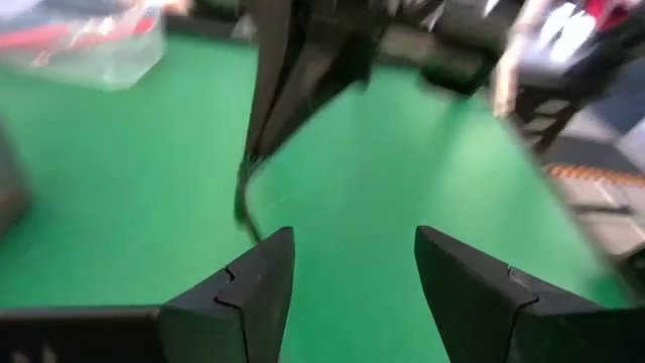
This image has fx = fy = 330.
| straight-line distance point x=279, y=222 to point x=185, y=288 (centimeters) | 9.6 |
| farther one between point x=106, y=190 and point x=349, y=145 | point x=349, y=145 |
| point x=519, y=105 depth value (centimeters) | 64.4 |
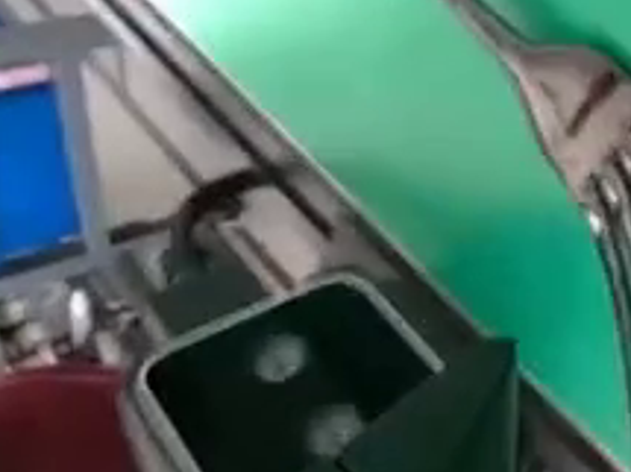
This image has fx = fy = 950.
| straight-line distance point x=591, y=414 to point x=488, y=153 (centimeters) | 4.0 |
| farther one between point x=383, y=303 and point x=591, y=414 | point x=383, y=303 |
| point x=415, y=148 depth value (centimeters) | 15.1 |
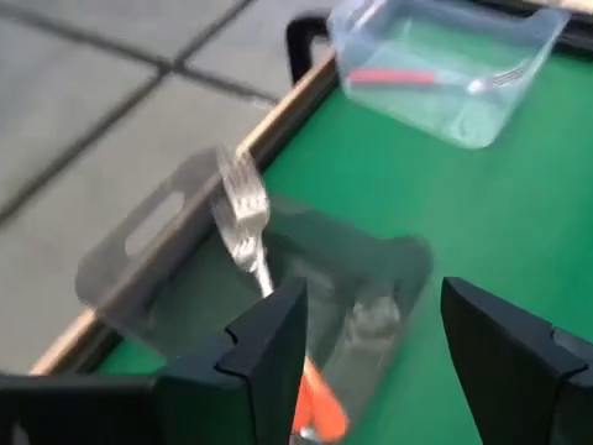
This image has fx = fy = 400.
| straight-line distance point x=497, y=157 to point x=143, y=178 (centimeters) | 144.3 |
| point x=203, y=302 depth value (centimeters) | 32.7 |
